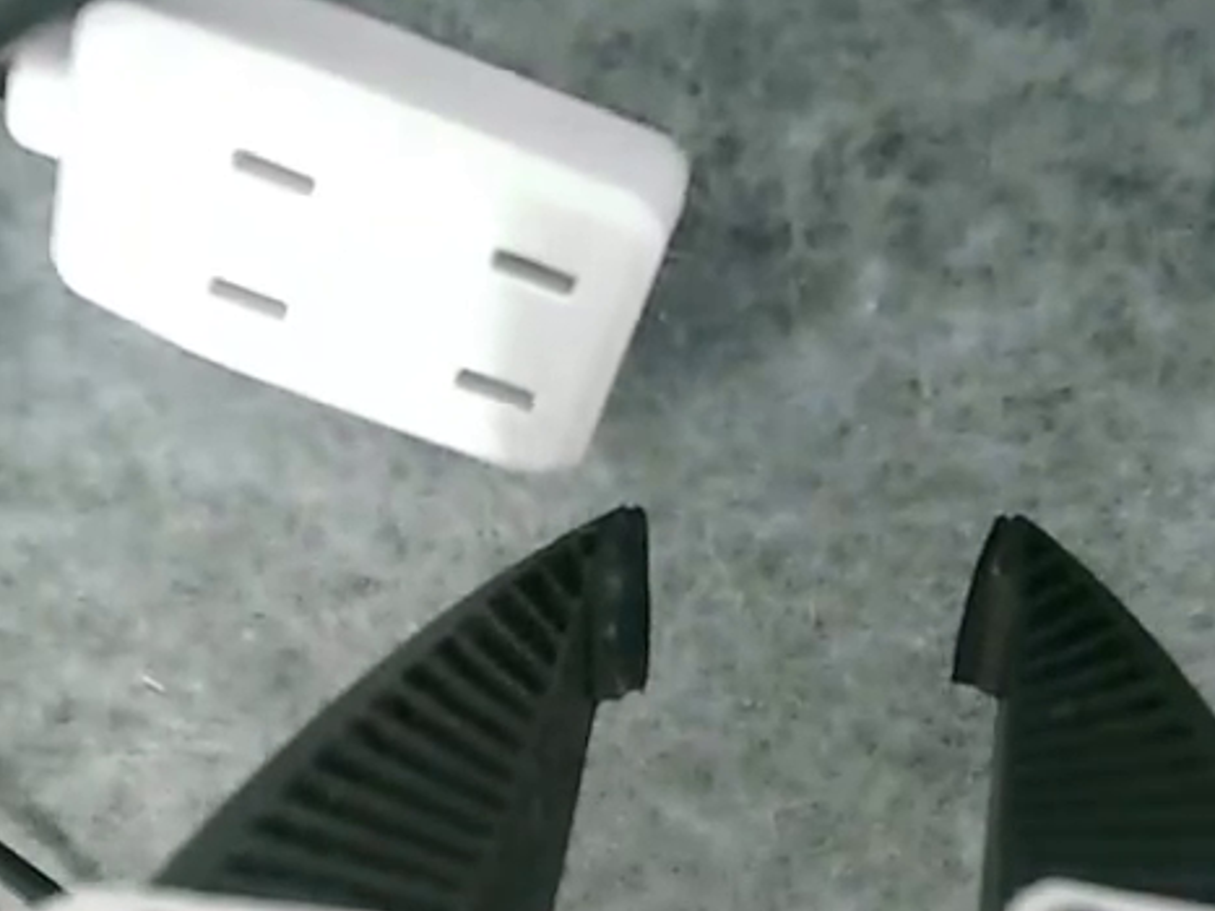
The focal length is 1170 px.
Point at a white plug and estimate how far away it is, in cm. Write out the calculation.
Location: (349, 212)
Endpoints: (10, 80), (636, 324)
Span in pixels = √((636 − 10)² + (324 − 80)²) = 672 px
True span ≈ 5.7 cm
Distance from the camera = focal length × true span ÷ span in pixels = 1170 × 5.7 ÷ 672 = 9.9 cm
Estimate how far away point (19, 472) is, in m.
0.134
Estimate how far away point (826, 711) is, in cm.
14.7
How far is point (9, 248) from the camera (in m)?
0.121
